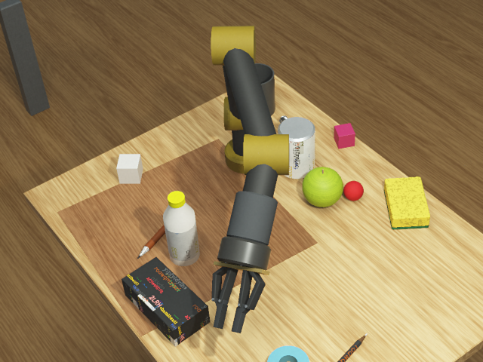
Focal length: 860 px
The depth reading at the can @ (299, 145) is 1.68 m.
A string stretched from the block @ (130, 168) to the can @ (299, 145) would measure 0.35 m.
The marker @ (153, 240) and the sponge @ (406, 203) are 0.49 m apart.
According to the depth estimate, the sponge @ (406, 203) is 1.64 m from the camera.
